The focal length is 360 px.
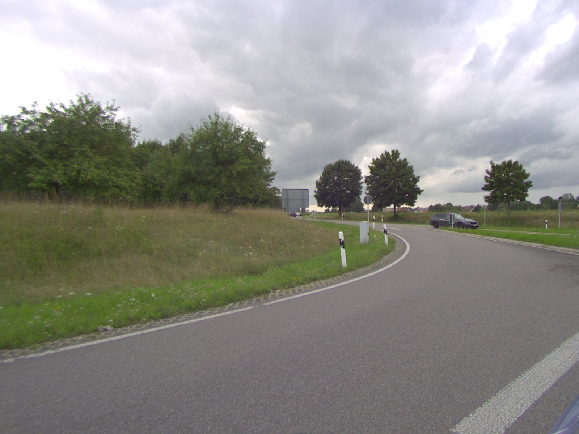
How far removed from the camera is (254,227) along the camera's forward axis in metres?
18.2

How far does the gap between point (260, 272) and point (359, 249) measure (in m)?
4.87

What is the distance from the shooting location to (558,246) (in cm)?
1557

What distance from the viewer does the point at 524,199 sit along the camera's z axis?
47.7 meters

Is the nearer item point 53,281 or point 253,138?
point 53,281

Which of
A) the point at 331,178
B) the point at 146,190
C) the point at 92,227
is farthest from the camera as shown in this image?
the point at 331,178

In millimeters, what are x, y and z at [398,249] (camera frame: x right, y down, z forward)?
(4483, 1299, 14609)

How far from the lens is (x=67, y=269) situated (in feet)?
30.8

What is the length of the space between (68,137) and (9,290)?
47.6 feet

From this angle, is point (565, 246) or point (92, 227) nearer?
point (92, 227)

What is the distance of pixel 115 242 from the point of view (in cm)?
1132

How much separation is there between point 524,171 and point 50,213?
167 ft

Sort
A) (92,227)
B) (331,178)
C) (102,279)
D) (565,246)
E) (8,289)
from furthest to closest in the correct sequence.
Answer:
(331,178)
(565,246)
(92,227)
(102,279)
(8,289)

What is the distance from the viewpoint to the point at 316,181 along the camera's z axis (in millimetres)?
72382

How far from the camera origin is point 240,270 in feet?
36.6

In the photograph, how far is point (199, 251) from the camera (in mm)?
12753

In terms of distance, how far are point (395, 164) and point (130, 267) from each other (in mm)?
49711

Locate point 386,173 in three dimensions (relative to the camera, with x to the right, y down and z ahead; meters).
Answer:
(14.60, -6.26, 53.46)

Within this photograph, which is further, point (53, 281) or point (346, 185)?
point (346, 185)

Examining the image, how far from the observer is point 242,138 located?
78.1 ft

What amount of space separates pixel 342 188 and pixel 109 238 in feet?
196

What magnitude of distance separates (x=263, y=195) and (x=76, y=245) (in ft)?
88.4

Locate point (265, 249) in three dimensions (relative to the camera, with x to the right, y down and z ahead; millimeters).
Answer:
(-997, 1284, 15077)
